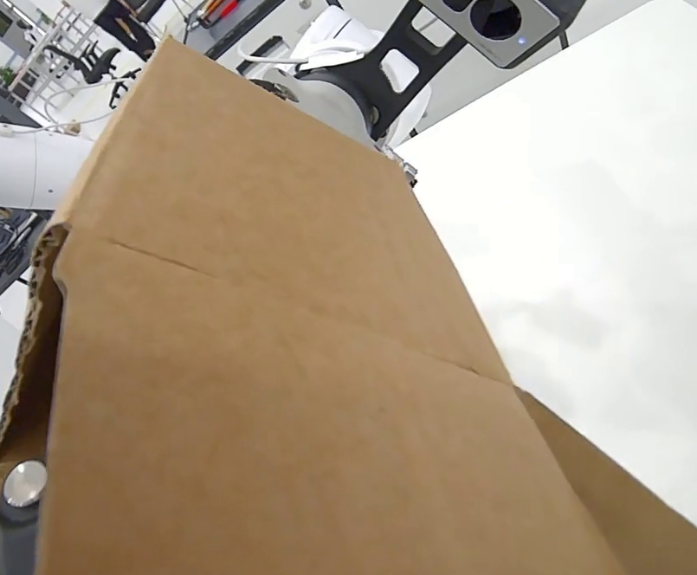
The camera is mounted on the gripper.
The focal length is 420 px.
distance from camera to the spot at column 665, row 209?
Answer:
~48.6 cm
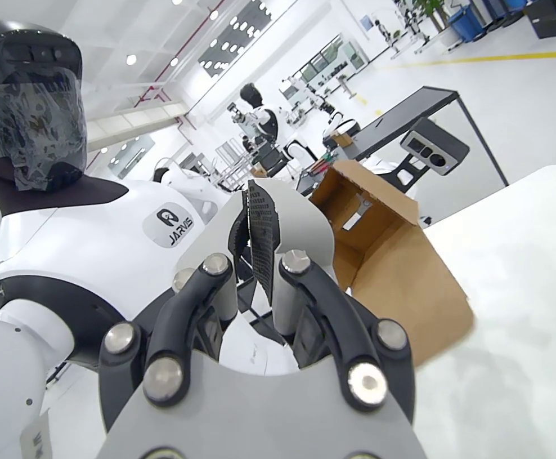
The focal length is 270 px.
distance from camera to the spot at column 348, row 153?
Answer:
~118.9 cm
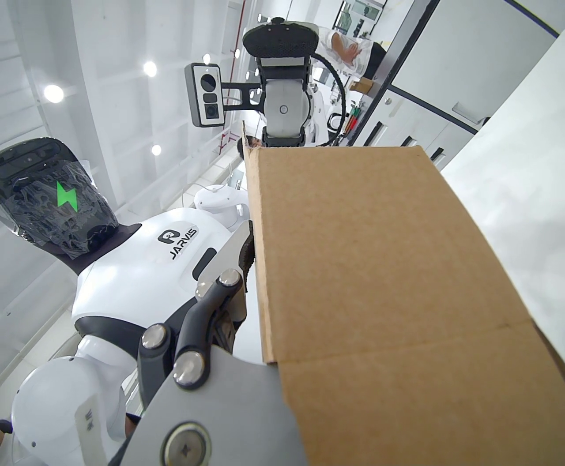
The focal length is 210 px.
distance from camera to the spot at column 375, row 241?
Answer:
~7.5 cm
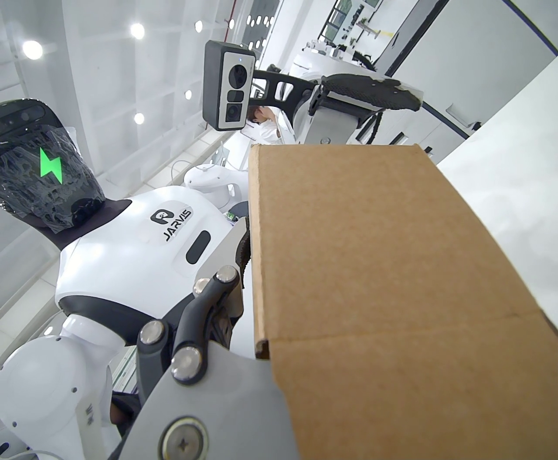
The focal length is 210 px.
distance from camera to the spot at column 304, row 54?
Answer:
~27.9 cm
